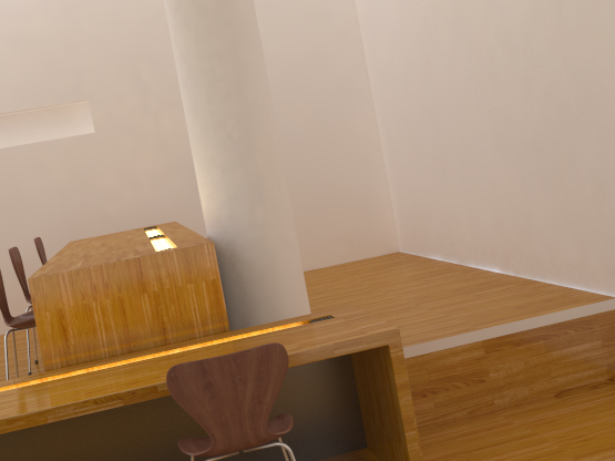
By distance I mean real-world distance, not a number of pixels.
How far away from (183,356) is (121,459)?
599mm

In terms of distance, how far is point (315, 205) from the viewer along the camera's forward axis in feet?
26.1

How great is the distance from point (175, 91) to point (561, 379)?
4.31m

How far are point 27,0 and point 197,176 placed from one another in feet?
11.6

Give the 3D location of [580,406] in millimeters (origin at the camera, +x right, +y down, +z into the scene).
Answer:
(1172, 753, 4246)

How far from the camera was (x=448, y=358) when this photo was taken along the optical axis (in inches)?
171

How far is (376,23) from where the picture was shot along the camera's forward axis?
7.48 meters

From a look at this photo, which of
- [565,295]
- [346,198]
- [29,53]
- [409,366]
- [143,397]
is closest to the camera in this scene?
[143,397]

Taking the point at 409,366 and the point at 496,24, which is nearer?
the point at 409,366

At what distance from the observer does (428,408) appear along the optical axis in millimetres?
4338

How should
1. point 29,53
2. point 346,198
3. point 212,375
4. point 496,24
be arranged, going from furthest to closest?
point 346,198, point 29,53, point 496,24, point 212,375

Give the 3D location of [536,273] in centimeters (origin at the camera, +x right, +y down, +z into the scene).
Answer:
(126, 23, 538)

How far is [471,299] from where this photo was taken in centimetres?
517

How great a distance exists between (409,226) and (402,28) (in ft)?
5.37

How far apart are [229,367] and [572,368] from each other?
1.96m

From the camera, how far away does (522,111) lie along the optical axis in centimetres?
513

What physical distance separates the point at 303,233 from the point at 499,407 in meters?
3.73

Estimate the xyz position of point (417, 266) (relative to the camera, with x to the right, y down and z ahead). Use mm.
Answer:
(775, 252, 6944)

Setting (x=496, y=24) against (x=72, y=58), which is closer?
(x=496, y=24)

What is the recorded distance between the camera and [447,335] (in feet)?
14.4

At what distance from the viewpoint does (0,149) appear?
24.6 feet

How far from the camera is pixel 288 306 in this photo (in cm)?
468

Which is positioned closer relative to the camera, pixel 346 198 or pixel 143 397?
pixel 143 397
